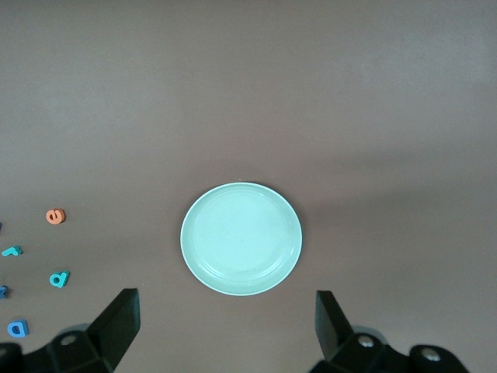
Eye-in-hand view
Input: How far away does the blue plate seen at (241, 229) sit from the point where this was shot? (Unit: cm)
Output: The camera is 50.9 cm from the blue plate seen at (241, 229).
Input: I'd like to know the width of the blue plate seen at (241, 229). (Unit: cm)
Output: 19.8 cm wide.
